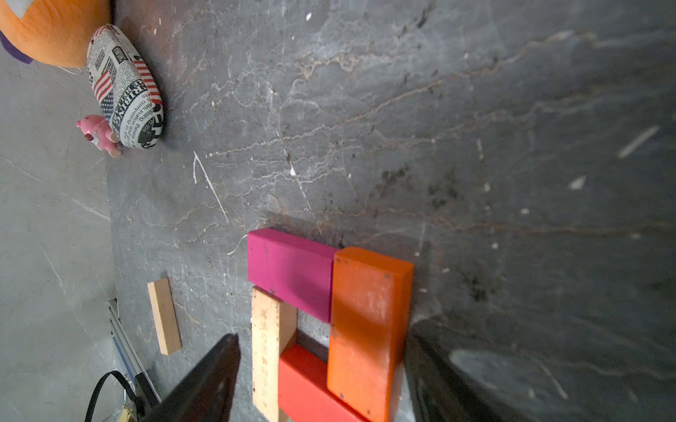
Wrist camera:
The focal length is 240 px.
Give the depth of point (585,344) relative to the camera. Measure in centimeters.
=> The estimated depth of point (585,344) from the camera is 6.5 cm.
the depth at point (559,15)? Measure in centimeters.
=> Along the camera's viewing axis, point (559,15) is 6.2 cm out.
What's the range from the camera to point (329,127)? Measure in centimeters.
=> Looking through the camera, point (329,127) is about 11.1 cm away.
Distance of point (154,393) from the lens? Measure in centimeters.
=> From the viewpoint of this photo, point (154,393) is 35.2 cm away.
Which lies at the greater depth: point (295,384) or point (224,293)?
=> Given point (295,384) and point (224,293), the farther one from the lens is point (224,293).
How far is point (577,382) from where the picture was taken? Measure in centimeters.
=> In camera coordinates, point (577,382) has a depth of 6.7 cm.
